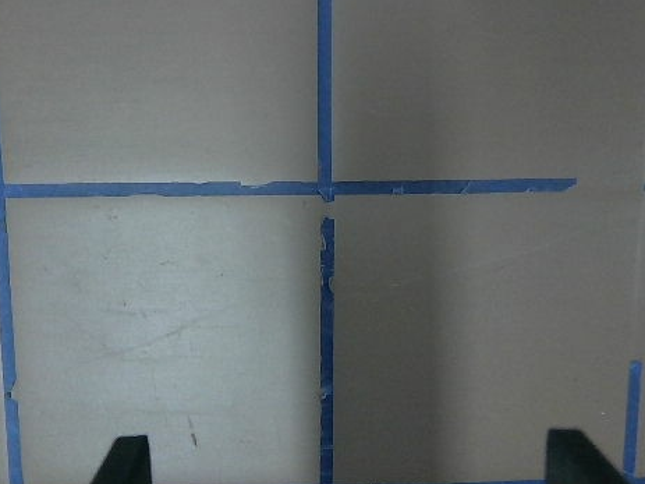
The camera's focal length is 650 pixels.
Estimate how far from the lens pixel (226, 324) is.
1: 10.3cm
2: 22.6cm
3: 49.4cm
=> 3
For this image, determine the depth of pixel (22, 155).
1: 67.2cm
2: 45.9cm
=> 2
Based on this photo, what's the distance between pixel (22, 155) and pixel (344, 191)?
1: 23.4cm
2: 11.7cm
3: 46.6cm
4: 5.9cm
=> 1
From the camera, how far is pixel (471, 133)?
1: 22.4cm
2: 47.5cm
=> 2
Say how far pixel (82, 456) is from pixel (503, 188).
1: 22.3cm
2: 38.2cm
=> 2
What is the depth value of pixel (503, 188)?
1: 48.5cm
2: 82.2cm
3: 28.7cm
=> 1
